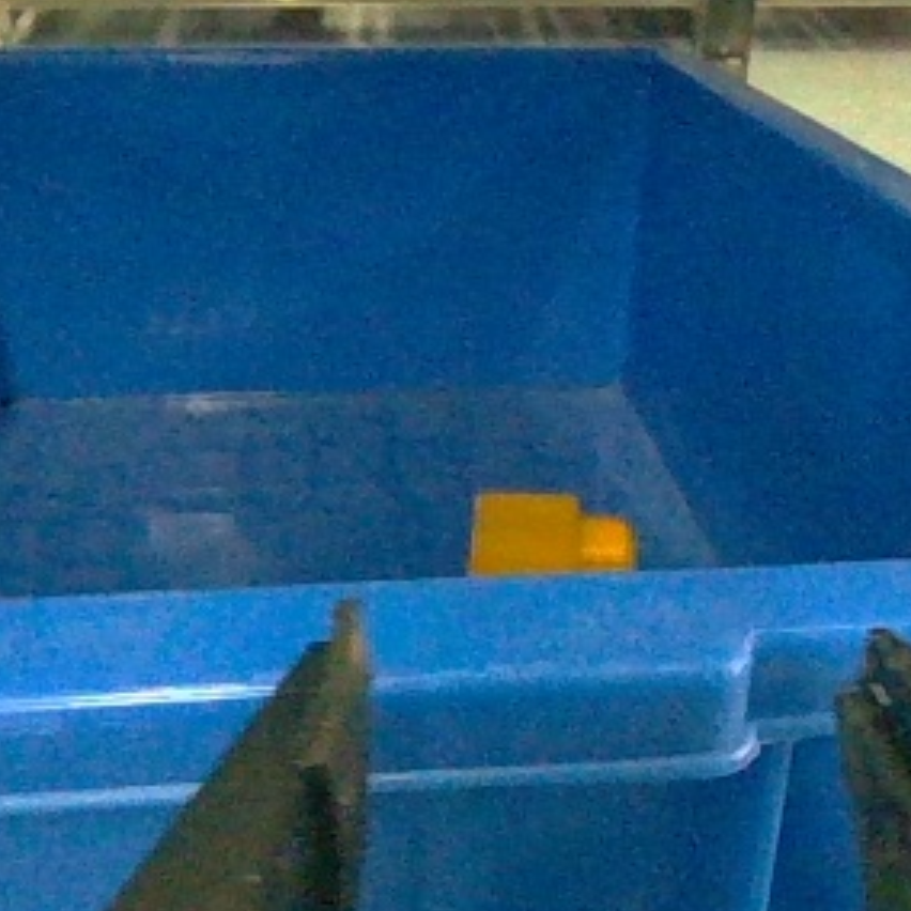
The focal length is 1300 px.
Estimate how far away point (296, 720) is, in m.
0.087
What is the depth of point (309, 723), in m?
0.087
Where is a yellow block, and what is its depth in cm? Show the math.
Location: (524, 534)
Endpoints: (473, 534), (633, 534)
Size in the image = 633 − 473 = 160 px
Real size ≈ 5.2 cm
Depth = focal length × real size ÷ size in the image = 1300 × 5.2 ÷ 160 = 42.2 cm
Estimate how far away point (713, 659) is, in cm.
15.1
